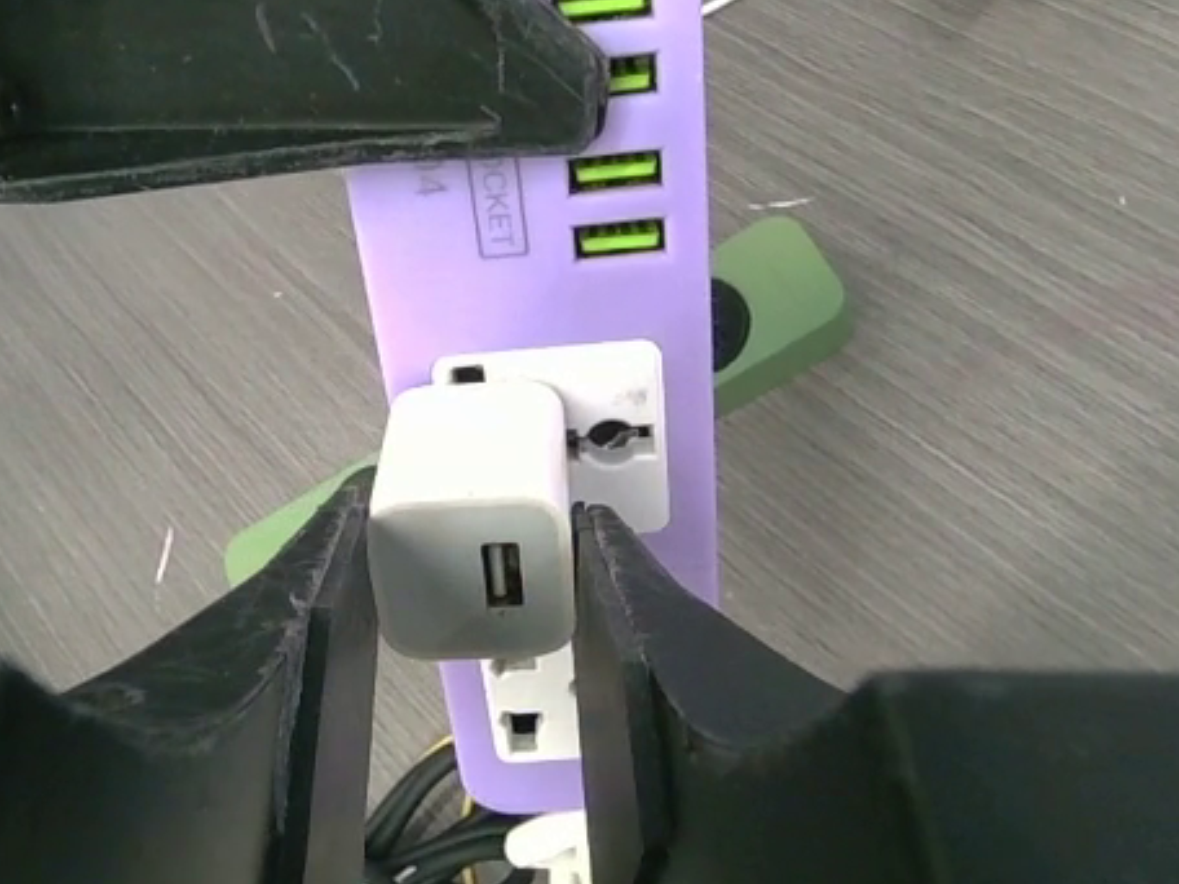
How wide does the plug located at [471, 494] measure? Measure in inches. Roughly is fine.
1

